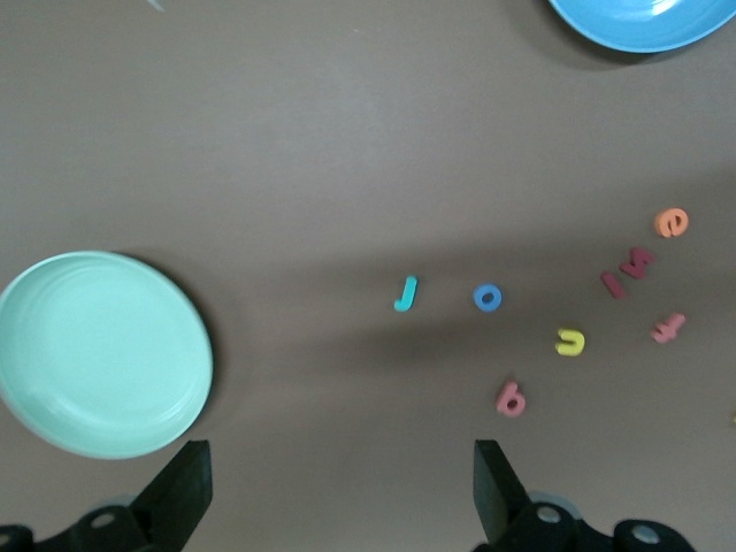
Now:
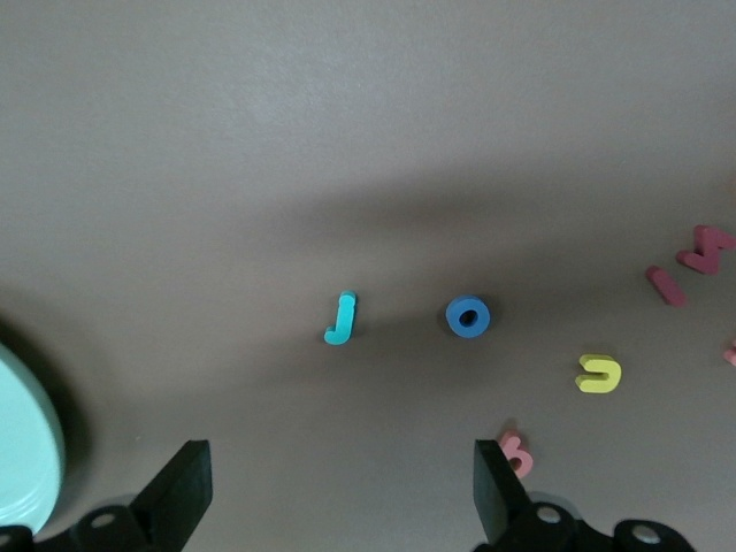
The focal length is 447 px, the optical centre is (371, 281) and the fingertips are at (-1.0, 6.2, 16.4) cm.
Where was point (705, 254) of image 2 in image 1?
[636, 265]
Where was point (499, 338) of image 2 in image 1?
[507, 313]
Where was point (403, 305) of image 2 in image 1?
[446, 286]
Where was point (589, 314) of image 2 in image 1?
[564, 300]
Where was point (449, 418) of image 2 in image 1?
[470, 368]
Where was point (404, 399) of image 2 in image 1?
[441, 352]
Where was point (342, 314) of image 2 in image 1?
[407, 291]
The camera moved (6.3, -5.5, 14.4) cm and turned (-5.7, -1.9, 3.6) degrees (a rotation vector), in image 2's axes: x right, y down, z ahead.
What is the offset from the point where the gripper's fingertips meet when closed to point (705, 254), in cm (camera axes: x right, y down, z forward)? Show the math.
Same point in image 1: (636, 265)
Lens distortion: small
Without the rotation = (636, 265) rotated by (5.7, 1.9, -3.6) degrees = (656, 202)
Parallax in y = 202 - 254 = -52 px
Pixels from centre = 202 - 281 = -79 px
Depth = (focal length * move down - pixels from centre * move ahead) / parallax = (447 * (-5.5) - (-79) * 14.4) / (-52) = (-2458.5 - (-1137.6)) / (-52) = -1320.9 / (-52) = 25.4 cm
Right of the camera ≈ 19.2 cm
Down from the camera ≈ -1.5 cm
Offset = (right, down, depth) - fingertips = (19.2, -1.5, 25.4) - (-1.0, 6.2, 16.4) = (20.2, -7.7, 9.0) cm
Between the fingers? no
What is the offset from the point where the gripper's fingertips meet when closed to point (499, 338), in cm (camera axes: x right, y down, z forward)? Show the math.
Same point in image 1: (507, 313)
Lens distortion: small
Without the rotation = (507, 313) rotated by (5.7, 1.9, -3.6) degrees = (524, 259)
Parallax in y = 259 - 338 = -79 px
Pixels from centre = 259 - 281 = -22 px
Depth = (focal length * move down - pixels from centre * move ahead) / parallax = (447 * (-5.5) - (-22) * 14.4) / (-79) = (-2458.5 - (-316.8)) / (-79) = -2141.7 / (-79) = 27.1 cm
Right of the camera = (x - centre x) * depth / focal length = (499 - 371) * 27.1 / 447 = 7.8 cm
Down from the camera = (y - centre y) * depth / focal length = (338 - 281) * 27.1 / 447 = 3.5 cm
Offset = (right, down, depth) - fingertips = (7.8, 3.5, 27.1) - (-1.0, 6.2, 16.4) = (8.8, -2.7, 10.7) cm
Between the fingers? no
